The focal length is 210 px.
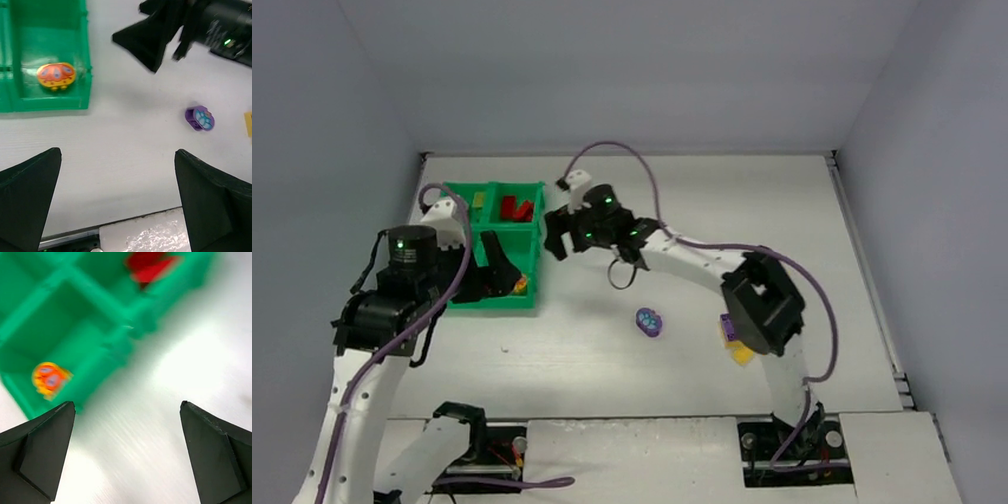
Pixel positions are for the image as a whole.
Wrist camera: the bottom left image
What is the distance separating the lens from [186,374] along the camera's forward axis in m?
0.26

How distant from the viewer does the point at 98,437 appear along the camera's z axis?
0.27 meters

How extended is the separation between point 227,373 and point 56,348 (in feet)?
0.79

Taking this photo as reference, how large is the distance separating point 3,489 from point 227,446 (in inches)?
3.18

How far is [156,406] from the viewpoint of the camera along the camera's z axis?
262mm

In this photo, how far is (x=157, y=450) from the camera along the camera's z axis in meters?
0.25

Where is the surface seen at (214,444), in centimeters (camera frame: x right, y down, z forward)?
(3.9, 2.9, 9.0)

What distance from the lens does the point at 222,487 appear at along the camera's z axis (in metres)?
0.08

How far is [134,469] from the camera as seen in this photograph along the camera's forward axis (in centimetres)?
25.2

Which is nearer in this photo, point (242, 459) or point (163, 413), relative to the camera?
point (242, 459)

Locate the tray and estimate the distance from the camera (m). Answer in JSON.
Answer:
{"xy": [86, 291], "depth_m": 0.232}

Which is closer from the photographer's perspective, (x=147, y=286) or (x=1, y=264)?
(x=147, y=286)

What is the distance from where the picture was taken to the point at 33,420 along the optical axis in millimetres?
106

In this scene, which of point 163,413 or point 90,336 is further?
point 90,336

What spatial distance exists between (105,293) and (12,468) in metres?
0.19

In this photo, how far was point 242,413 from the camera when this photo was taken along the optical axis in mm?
236

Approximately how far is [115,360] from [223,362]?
13.3cm

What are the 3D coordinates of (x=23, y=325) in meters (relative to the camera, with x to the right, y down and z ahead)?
(-0.123, -0.063, 0.245)
